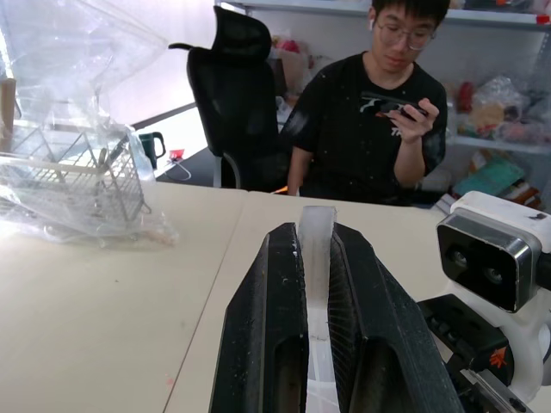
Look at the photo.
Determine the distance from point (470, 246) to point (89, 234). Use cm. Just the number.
41.7
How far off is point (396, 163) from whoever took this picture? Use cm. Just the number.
96.6
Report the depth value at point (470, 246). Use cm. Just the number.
16.0
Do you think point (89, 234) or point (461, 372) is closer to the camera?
point (461, 372)
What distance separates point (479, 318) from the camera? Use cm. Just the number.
16.5
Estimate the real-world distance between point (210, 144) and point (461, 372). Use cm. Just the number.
104.3
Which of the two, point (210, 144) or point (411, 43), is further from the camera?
point (210, 144)
